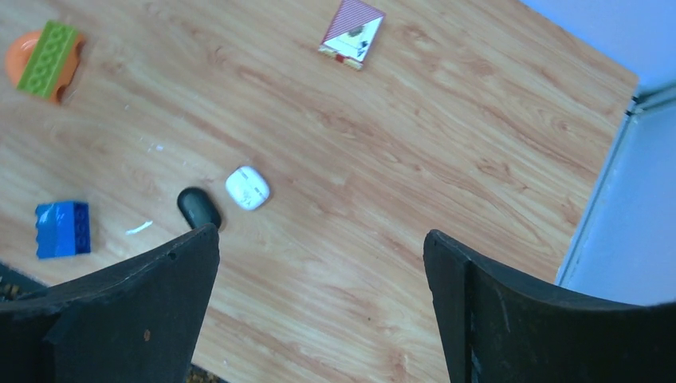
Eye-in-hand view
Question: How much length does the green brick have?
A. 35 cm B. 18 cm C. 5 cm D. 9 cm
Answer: D. 9 cm

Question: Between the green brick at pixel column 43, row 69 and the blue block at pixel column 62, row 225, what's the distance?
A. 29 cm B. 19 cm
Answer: B. 19 cm

